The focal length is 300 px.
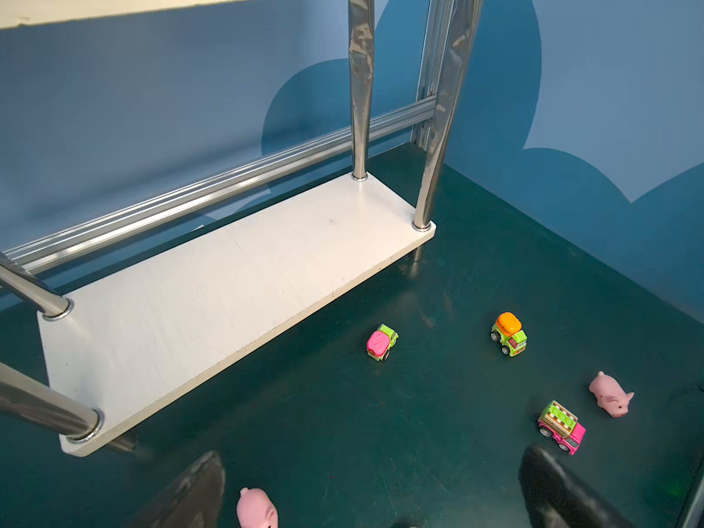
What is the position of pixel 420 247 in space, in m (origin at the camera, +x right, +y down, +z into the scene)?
(0.116, -0.023, 0.492)

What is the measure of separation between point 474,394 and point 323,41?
0.56 metres

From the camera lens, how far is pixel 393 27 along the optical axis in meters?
0.58

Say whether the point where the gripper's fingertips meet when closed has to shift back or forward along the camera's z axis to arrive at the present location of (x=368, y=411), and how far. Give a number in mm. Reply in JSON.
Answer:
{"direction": "forward", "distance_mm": 259}

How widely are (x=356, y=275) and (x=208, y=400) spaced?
0.23 m

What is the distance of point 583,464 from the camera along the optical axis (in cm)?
30.8

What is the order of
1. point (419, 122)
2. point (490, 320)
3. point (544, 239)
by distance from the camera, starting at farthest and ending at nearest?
point (419, 122) > point (544, 239) > point (490, 320)

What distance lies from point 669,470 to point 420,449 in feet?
0.97

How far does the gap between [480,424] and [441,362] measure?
0.08 metres

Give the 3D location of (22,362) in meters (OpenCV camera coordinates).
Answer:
(-0.416, 0.116, 0.390)

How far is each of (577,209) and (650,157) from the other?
0.12 metres

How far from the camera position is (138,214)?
0.45m

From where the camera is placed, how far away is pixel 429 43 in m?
0.63

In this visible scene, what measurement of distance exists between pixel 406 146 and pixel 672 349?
618mm

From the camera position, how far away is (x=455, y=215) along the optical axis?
584 mm

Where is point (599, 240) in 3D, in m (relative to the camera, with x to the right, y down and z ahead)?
(0.477, -0.042, 0.545)

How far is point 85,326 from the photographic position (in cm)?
34.9

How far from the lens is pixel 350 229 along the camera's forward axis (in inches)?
17.98

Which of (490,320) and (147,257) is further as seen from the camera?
(147,257)

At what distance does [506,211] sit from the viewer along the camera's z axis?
0.60 m

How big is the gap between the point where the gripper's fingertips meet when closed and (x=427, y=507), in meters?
0.28

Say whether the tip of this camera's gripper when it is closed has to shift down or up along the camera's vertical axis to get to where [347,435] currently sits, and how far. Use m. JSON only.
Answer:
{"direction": "down", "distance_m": 0.128}

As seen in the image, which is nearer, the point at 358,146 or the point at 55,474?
the point at 55,474

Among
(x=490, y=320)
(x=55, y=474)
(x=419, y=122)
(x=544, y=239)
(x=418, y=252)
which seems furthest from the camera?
(x=419, y=122)

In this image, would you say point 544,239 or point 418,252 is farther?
point 544,239

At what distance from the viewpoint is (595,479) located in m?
0.30

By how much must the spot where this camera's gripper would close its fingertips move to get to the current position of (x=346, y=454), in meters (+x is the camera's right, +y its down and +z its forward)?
(-0.011, 0.142, 0.230)
